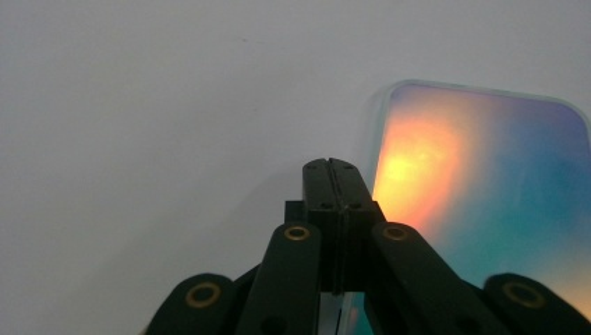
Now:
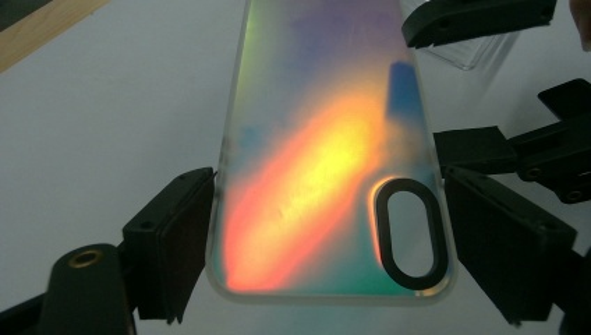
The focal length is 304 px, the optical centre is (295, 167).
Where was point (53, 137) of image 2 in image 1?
[43, 58]
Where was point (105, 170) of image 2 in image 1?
[112, 118]
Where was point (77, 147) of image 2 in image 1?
[75, 76]
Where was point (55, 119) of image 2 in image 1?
[51, 32]
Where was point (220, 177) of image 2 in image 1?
moved
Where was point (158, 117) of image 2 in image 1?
[210, 42]
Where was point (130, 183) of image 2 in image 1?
[150, 144]
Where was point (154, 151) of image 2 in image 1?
[197, 94]
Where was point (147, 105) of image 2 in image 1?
[194, 22]
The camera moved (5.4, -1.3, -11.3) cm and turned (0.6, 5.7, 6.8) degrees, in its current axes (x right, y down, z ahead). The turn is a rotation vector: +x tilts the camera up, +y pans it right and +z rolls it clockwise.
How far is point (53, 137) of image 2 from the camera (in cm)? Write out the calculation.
In image 1: (43, 58)
Lens distortion: small
Corrected for the turn = (43, 58) rotated by (-0.6, -5.7, -6.8) degrees = (-24, 86)
Disparity in x = -24 - 53 = -77 px
Pixels from centre = -24 - 295 = -319 px
Depth = (focal length × move right - pixels from centre × move ahead) / disparity = (304 × 5.4 - (-319) × (-11.3)) / (-77) = (1641.6 - 3604.7) / (-77) = -1963.1 / (-77) = 25.5 cm
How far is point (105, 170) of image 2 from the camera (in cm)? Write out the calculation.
In image 1: (112, 118)
Lens distortion: small
Corrected for the turn = (112, 118) rotated by (-0.6, -5.7, -6.8) degrees = (64, 143)
Disparity in x = 64 - 105 = -41 px
Pixels from centre = 64 - 295 = -231 px
Depth = (focal length × move right - pixels from centre × move ahead) / disparity = (304 × 5.4 - (-231) × (-11.3)) / (-41) = (1641.6 - 2610.3) / (-41) = -968.7 / (-41) = 23.6 cm
